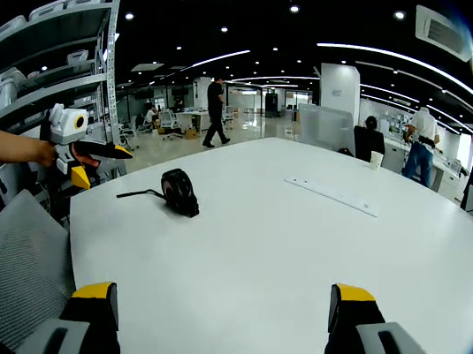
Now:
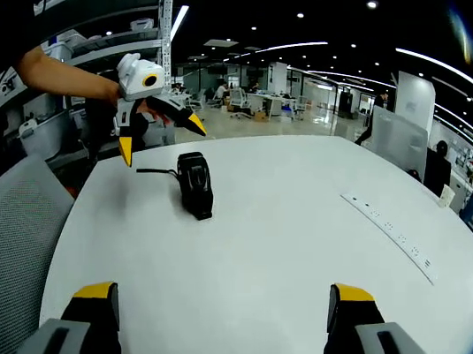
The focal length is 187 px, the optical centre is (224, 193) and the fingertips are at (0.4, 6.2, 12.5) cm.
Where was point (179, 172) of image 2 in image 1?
[168, 186]
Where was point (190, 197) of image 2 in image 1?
[181, 202]
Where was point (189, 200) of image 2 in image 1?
[181, 205]
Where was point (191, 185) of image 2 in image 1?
[181, 193]
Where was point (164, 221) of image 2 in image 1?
[163, 225]
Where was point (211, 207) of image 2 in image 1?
[198, 206]
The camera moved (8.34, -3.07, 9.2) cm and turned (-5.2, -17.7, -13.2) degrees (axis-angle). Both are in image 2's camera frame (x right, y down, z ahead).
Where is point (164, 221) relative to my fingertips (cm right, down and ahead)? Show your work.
Match in image 1: (163, 225)
Lens distortion: small
Without the rotation = (163, 225) rotated by (5.2, 17.7, 13.2) degrees = (219, 199)
Parallax in x = 219 - 164 = 55 px
Pixels from centre = 219 - 224 = -5 px
Depth = (focal length * move right - pixels from centre * move ahead) / parallax = (187 * 8.34 - (-5) * 9.2) / 55 = (1559.58 - (-46)) / 55 = 1605.58 / 55 = 29.2 cm
Right of the camera ≈ -10.0 cm
Down from the camera ≈ 4.5 cm
Offset = (right, down, depth) - fingertips = (-10.0, 4.5, 29.2) - (0.4, 6.2, 12.5) = (-10.4, -1.7, 16.7) cm
Is that point where the fingertips would close? no
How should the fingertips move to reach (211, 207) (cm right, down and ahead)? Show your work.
Match in image 1: (198, 206)
Lens distortion: small
Without the rotation = (198, 206) rotated by (5.2, 17.7, 13.2) degrees = (255, 189)
Parallax in x = 255 - 211 = 44 px
Pixels from centre = 255 - 224 = 31 px
Depth = (focal length * move right - pixels from centre * move ahead) / parallax = (187 * 8.34 - 31 * 9.2) / 44 = (1559.58 - 285.2) / 44 = 1274.38 / 44 = 29.0 cm
Right of the camera = (x - centre x) * depth / focal length = (211 - 224) * 29.0 / 187 = -2.0 cm
Down from the camera = (y - centre y) * depth / focal length = (207 - 193) * 29.0 / 187 = 2.2 cm
Offset = (right, down, depth) - fingertips = (-2.0, 2.2, 29.0) - (0.4, 6.2, 12.5) = (-2.4, -4.0, 16.5) cm
Is that point where the fingertips would close? no
